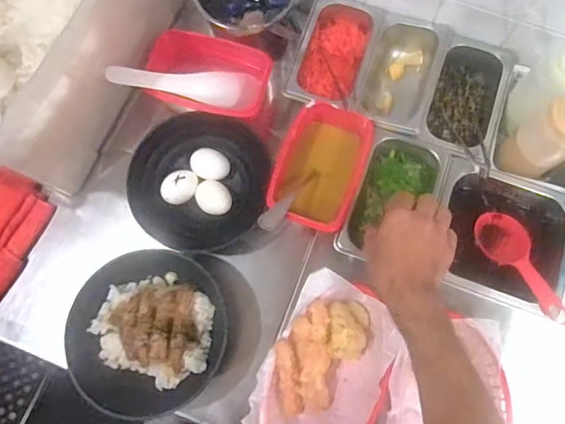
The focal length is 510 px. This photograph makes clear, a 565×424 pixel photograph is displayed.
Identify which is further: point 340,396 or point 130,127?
point 130,127

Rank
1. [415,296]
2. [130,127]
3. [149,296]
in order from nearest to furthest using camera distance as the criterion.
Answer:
[415,296]
[149,296]
[130,127]

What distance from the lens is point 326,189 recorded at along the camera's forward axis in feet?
2.203

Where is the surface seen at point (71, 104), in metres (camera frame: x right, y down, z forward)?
(-0.245, -0.128, 0.592)

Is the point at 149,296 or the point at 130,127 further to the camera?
the point at 130,127

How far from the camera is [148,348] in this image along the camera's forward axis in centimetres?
59.9

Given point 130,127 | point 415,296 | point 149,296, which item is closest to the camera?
point 415,296

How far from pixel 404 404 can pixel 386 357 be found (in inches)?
2.29

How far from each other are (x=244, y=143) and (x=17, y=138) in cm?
27.2

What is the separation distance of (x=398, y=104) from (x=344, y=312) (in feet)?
1.014

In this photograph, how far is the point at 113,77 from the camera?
2.080ft

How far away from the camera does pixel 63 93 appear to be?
0.559 meters

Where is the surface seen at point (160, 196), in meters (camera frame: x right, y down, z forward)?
(-0.157, -0.023, 0.668)

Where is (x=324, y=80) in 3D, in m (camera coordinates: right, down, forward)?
(0.063, -0.196, 0.724)

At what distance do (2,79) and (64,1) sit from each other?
0.401 feet

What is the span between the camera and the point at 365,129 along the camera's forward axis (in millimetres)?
631

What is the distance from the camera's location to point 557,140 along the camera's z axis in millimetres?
565

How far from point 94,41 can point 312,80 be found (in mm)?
300

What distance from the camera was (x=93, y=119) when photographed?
66.4 centimetres

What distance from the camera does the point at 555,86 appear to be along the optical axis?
1.851 ft

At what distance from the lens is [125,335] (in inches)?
24.21

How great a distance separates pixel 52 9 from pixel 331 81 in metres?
0.375
